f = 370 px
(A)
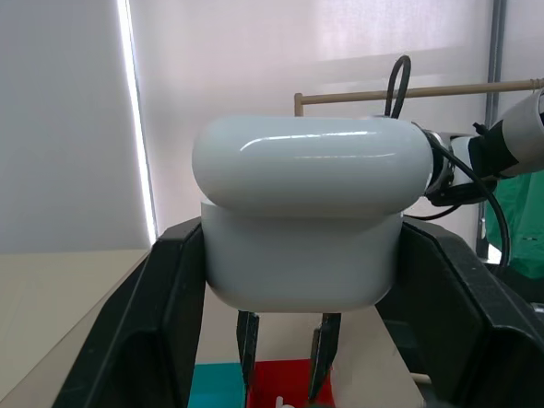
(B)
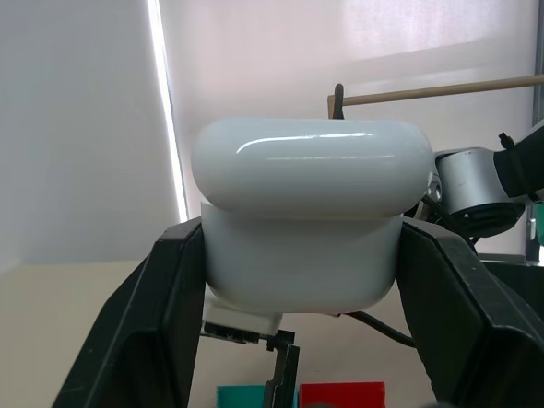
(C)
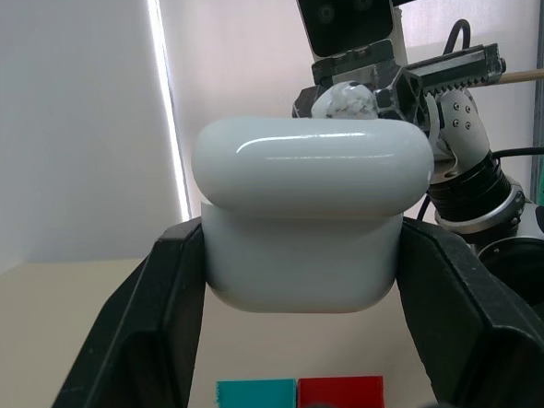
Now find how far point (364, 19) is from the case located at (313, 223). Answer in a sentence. Point (364, 19) lies at a distance from the case located at (313, 223) of about 11.9 centimetres.
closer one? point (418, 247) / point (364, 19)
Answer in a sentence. Of point (418, 247) and point (364, 19), the lower depth value goes to point (418, 247).
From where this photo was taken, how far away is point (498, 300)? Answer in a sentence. Relative to the camera, point (498, 300) sits at a depth of 6.2 centimetres.
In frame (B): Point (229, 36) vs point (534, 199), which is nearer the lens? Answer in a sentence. In the depth comparison of point (229, 36) and point (534, 199), the closer one is point (534, 199).
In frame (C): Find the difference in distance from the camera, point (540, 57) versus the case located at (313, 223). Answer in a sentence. The camera's distance to point (540, 57) is greater than its distance to the case located at (313, 223) by 79.3 centimetres.
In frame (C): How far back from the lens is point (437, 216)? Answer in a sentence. The distance between the lens and point (437, 216) is 31.8 centimetres.
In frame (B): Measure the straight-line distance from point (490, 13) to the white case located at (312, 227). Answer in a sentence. The real-world distance between point (490, 13) and the white case located at (312, 227) is approximately 104.8 centimetres.
